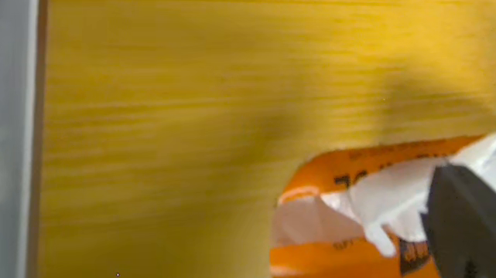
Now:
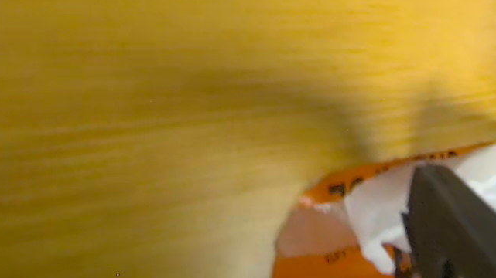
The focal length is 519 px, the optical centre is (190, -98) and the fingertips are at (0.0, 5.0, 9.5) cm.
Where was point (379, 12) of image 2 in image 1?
[367, 21]
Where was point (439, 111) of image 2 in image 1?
[424, 107]
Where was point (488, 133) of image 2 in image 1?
[475, 128]
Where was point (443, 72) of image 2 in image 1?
[428, 73]
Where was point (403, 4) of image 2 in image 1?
[389, 14]
